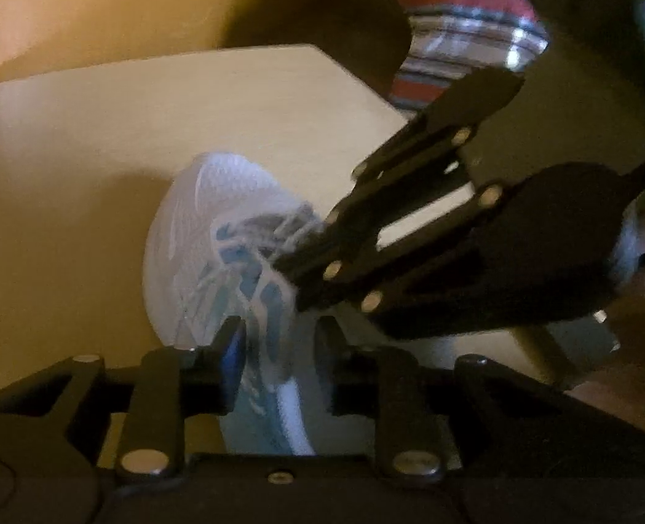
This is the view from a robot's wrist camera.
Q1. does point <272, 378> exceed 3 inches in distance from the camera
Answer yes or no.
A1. yes

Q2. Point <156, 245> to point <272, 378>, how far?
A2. 130 millimetres

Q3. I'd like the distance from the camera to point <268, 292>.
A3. 183 millimetres

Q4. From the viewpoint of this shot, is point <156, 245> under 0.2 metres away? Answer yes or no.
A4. no

